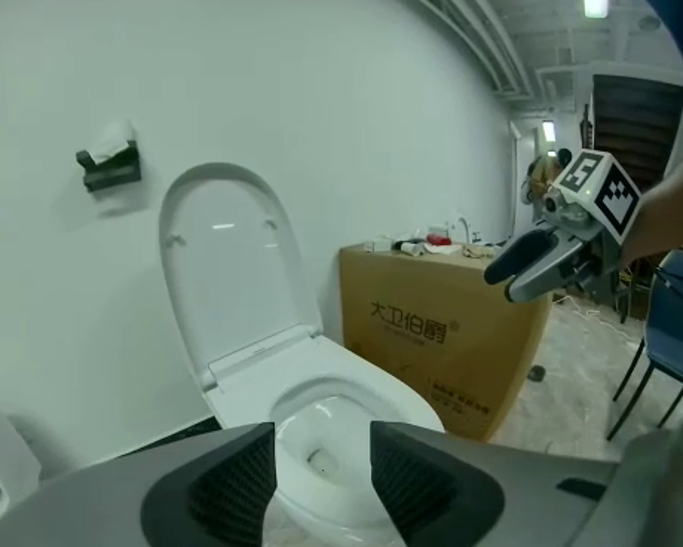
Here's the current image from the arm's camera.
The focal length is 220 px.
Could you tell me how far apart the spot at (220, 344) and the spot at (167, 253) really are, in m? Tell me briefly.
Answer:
Close to 0.264m.
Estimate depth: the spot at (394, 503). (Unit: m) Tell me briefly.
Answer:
Roughly 0.060m.
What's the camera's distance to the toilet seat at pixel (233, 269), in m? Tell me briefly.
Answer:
It's about 0.567m away.
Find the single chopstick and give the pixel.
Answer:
I can't see the single chopstick here.
